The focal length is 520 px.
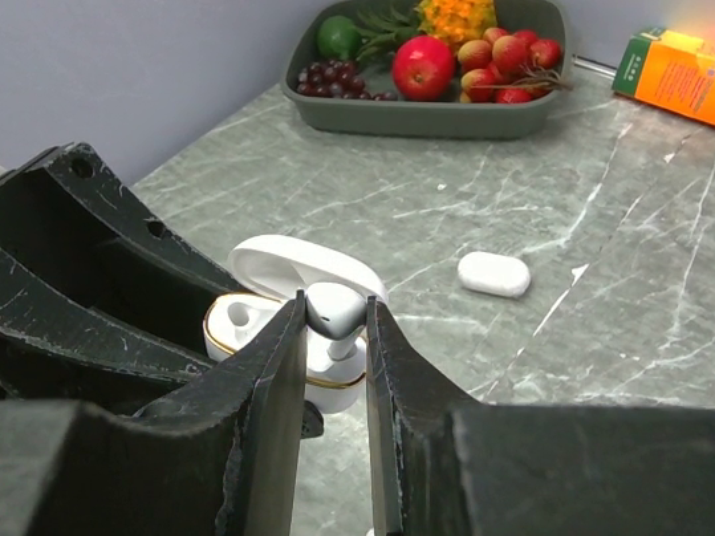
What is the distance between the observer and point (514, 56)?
59.7cm

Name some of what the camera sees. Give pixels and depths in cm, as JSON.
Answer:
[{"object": "earbud", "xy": [334, 309], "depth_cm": 13.8}]

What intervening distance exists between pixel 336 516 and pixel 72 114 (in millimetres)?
530

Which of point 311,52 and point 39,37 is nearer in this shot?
point 39,37

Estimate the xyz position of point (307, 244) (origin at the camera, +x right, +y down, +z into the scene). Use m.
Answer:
(-0.016, -0.008, 0.168)

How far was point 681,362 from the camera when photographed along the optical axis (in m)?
0.438

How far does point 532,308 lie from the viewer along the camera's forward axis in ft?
1.602

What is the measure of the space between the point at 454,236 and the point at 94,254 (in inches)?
16.30

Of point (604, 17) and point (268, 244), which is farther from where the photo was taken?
point (604, 17)

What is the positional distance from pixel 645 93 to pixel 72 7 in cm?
66.2

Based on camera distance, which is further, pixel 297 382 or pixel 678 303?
pixel 678 303

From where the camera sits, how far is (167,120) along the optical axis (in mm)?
702

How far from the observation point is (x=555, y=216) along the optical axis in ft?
1.795

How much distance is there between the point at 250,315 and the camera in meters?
0.166

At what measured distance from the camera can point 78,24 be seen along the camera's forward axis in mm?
562

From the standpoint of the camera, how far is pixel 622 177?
0.566 metres

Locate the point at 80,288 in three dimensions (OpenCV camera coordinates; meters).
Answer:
(-0.098, 0.007, 0.183)

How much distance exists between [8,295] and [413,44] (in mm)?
596
